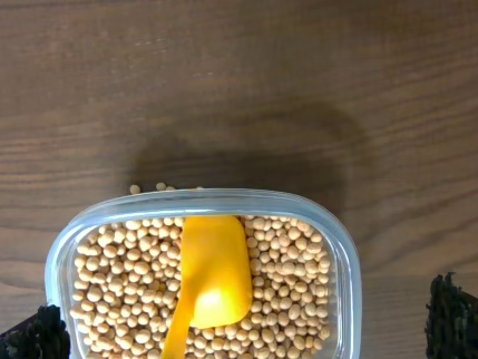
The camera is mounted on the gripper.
> Tell me how far the end effector's fingertips are from the scoop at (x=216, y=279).
a: 9 cm b: 6 cm
a
